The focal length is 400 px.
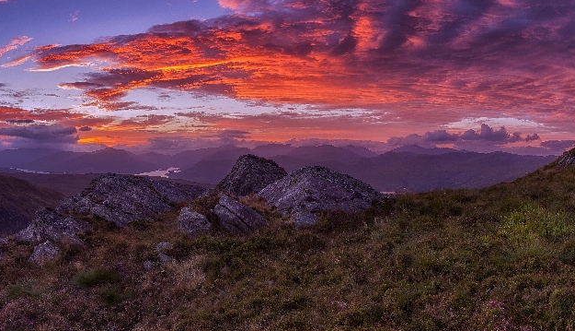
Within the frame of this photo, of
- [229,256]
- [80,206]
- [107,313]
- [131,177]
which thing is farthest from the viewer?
[131,177]

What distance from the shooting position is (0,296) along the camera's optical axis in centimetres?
1791

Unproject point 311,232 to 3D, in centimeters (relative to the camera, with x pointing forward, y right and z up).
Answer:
(2197, 139, -371)

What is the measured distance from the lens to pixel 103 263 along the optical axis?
20.8 meters

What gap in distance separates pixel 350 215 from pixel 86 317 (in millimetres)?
14080

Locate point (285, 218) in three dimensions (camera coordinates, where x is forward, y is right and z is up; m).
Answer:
(24.39, -0.03, -3.20)

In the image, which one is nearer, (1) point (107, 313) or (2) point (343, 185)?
(1) point (107, 313)

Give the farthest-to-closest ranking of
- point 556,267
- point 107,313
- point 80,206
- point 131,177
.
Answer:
1. point 131,177
2. point 80,206
3. point 107,313
4. point 556,267

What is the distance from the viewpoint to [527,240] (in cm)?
1531

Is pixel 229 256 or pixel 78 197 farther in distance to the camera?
pixel 78 197

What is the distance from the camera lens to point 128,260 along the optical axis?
21038 mm

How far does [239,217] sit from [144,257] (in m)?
5.68

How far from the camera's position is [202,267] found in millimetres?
19078

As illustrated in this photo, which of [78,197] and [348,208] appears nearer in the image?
[348,208]

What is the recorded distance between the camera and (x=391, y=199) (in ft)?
83.2

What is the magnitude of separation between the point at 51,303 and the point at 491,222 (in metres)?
19.7

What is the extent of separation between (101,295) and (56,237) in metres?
7.13

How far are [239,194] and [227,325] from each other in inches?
919

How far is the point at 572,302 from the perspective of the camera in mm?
10607

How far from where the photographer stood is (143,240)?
23.9 m

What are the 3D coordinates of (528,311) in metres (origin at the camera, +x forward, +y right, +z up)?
(10.82, 6.83, -4.12)

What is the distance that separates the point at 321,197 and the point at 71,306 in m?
14.3

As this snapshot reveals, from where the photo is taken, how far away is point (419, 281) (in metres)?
13.9
